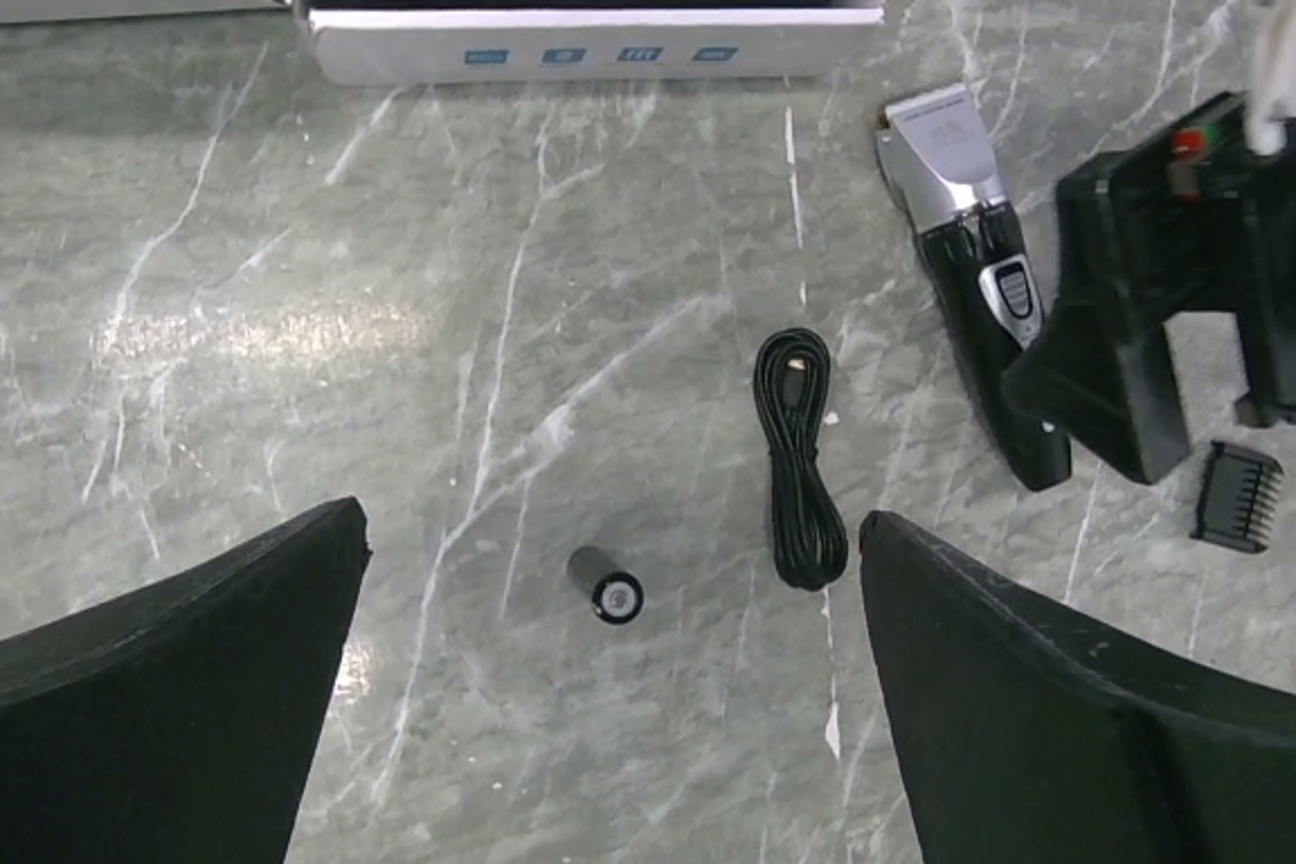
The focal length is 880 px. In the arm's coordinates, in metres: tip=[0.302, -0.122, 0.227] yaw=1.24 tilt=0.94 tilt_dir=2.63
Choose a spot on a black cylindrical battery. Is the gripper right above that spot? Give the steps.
Black cylindrical battery: at (615, 595)
Where the gripper would land: (505, 478)
Gap right in the image ≈ 0.032 m
Gap up in the image ≈ -0.038 m
Image right, in the arm's axes = (cos(yaw), sin(yaw)) = (cos(1.24), sin(1.24)) = (0.325, 0.946)
Image up, in the arm's axes = (-sin(yaw), cos(yaw)) = (-0.946, 0.325)
Move = gap right × image right + gap up × image up = 0.032 × (0.325, 0.946) + (-0.038) × (-0.946, 0.325) = (0.046, 0.018) m
Goal = tip + move = (0.302, -0.122) + (0.046, 0.018) = (0.348, -0.104) m
Distance to move = √(0.046² + 0.018²) = 0.049 m
Lined up (within 0.02 m)? 0.049 ≥ 0.02, so no
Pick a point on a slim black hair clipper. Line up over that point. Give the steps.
Slim black hair clipper: at (934, 149)
Where the gripper would land: (505, 478)
Gap right in the image ≈ 0.170 m
Gap up in the image ≈ 0.138 m
Image right, in the arm's axes = (cos(yaw), sin(yaw)) = (cos(1.24), sin(1.24)) = (0.325, 0.946)
Image up, in the arm's axes = (-sin(yaw), cos(yaw)) = (-0.946, 0.325)
Move = gap right × image right + gap up × image up = 0.170 × (0.325, 0.946) + 0.138 × (-0.946, 0.325) = (-0.075, 0.206) m
Goal = tip + move = (0.302, -0.122) + (-0.075, 0.206) = (0.227, 0.084) m
Distance to move = √((-0.075)² + 0.206²) = 0.219 m
Lined up before the move (within 0.02 m)? 0.219 ≥ 0.02, so no
